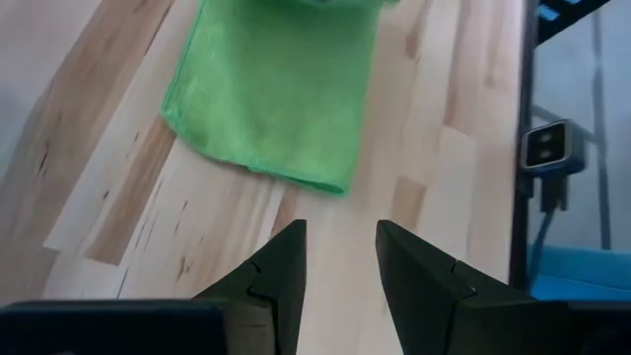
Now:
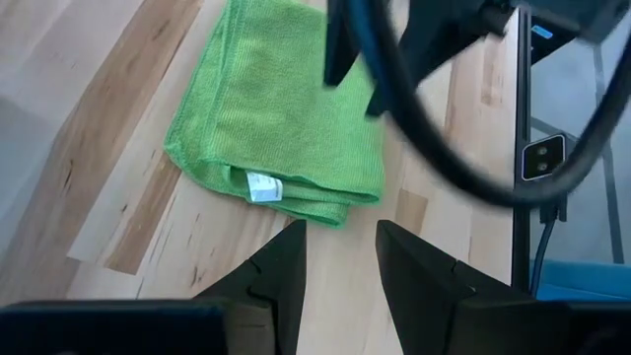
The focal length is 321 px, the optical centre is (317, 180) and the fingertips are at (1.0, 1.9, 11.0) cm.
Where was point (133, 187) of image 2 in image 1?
[115, 172]
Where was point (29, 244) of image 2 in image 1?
[0, 233]
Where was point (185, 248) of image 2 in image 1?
[173, 236]
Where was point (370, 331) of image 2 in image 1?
[366, 323]
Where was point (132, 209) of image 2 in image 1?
[114, 195]
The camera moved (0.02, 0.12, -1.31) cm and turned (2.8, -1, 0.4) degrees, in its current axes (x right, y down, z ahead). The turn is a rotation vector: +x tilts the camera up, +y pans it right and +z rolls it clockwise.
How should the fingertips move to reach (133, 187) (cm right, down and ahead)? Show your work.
Same point in image 1: (115, 172)
Lens distortion: small, but there's too little parallax to triangulate reliably
Depth ≈ 22.8 cm
Right of the camera = (x − centre x) × depth / focal length = (133 − 317) × 22.8 / 321 = -13.1 cm
Down from the camera = (y − centre y) × depth / focal length = (187 − 180) × 22.8 / 321 = 0.5 cm
Offset = (right, down, depth) − fingertips = (-13.1, 0.5, 22.8) − (1.0, 1.9, 11.0) = (-14.1, -1.4, 11.8) cm
Would closing now pinch that exact spot? no
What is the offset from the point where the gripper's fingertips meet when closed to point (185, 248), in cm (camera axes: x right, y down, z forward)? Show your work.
Same point in image 1: (173, 236)
Lens distortion: small
Corrected for the turn = (173, 236) rotated by (-2.8, 1, -0.4) degrees = (179, 253)
Disparity in x = 179 − 185 = -6 px, too small to triangulate
Depth ≈ 22.7 cm
Right of the camera = (x − centre x) × depth / focal length = (185 − 317) × 22.7 / 321 = -9.3 cm
Down from the camera = (y − centre y) × depth / focal length = (248 − 180) × 22.7 / 321 = 4.8 cm
Offset = (right, down, depth) − fingertips = (-9.3, 4.8, 22.7) − (1.0, 1.9, 11.0) = (-10.3, 2.9, 11.7) cm
Would closing now pinch that exact spot? no
